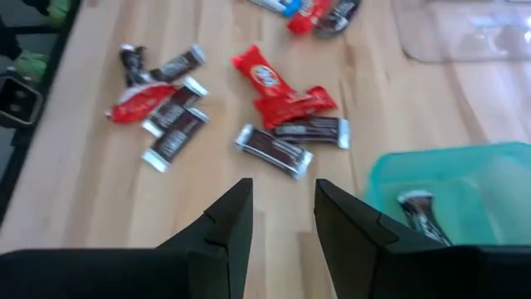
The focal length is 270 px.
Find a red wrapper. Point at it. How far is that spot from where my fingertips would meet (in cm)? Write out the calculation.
Where the fingertips would meet: pixel (290, 194), depth ≈ 10.9 cm
Red wrapper: pixel (250, 62), depth ≈ 31.1 cm
Ahead = object depth - fingertip depth = 31.1 - 10.9 = 20.2 cm
Right of the fingertips ≈ -2.7 cm
Down from the fingertips ≈ -11.7 cm
Distance = √(ahead² + right² + down²) = √(20.2² + (-2.7)² + (-11.7)²) = 23.5 cm
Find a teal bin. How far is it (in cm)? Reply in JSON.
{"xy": [476, 177], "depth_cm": 24.8}
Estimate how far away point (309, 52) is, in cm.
32.8
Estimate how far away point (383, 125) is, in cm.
28.3
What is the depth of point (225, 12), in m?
0.367
